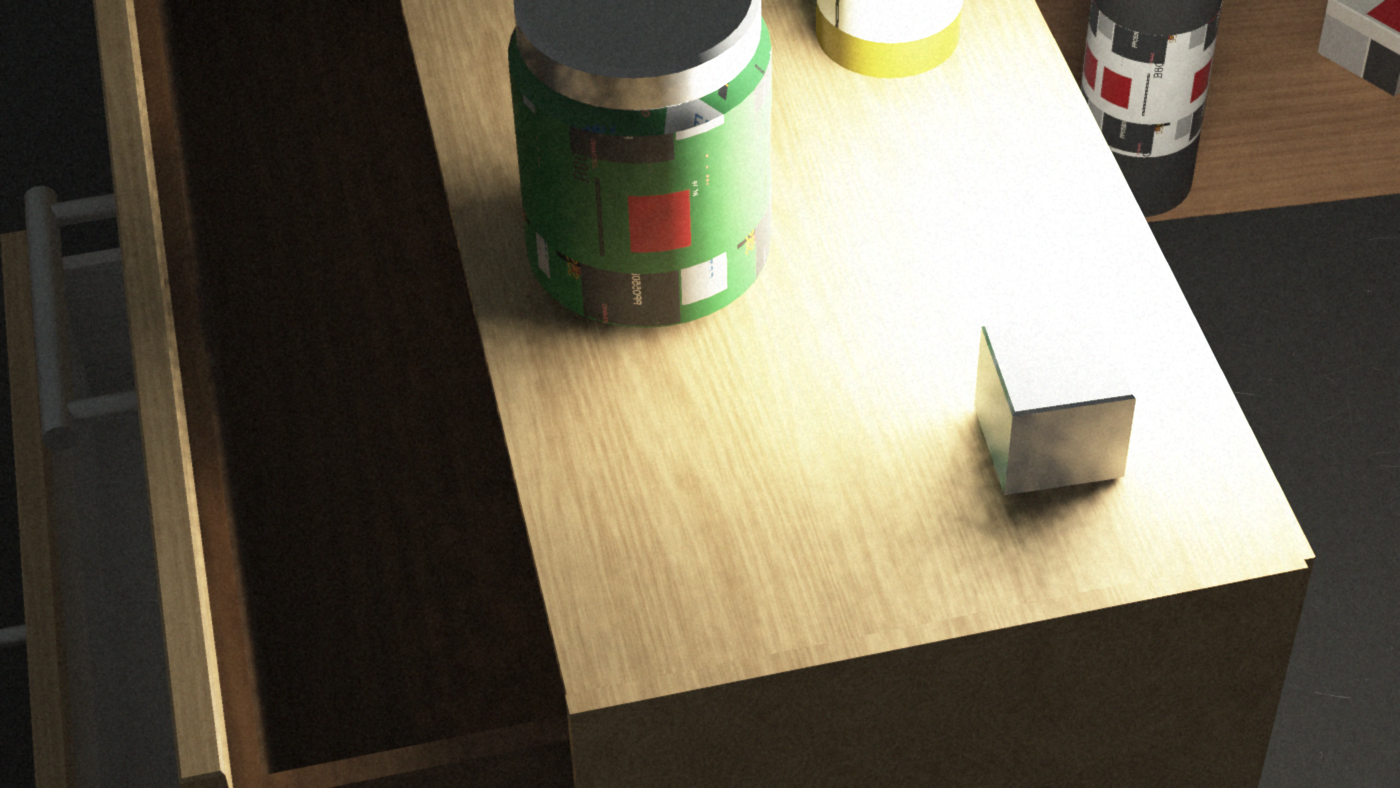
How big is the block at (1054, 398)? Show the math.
True size ~ 4.7 cm
Edge pixels: (1042, 317), (1068, 485)
Size in pixels = sqrt((1068 - 1042)**2 + (485 - 317)**2) = 170 px
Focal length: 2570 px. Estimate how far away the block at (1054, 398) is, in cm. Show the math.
Depth = focal length * true size / size in pixels = 2570 * 4.7 / 170 = 71.1 cm
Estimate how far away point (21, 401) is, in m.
1.049
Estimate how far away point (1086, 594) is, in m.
0.684
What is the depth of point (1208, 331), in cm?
121.0
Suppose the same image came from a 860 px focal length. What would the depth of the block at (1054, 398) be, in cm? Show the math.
Depth = focal length * true size / size in pixels = 860 * 4.7 / 170 = 23.8 cm
